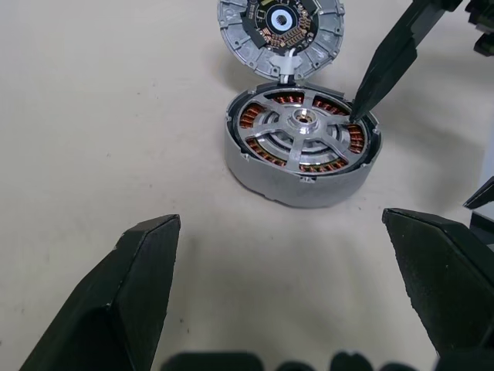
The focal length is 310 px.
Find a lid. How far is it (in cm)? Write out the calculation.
Pixel: (285, 39)
Edges: (225, 41), (341, 41)
Size in pixels = 341 - 225 = 116 px
Actual size ≈ 7.4 cm
Distance from the camera = focal length * actual size / size in pixels = 310 * 7.4 / 116 = 19.8 cm
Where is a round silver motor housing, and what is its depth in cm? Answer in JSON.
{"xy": [294, 188], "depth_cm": 15.7}
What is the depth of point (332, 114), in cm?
18.5
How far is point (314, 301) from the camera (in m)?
0.138
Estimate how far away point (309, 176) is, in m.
0.151
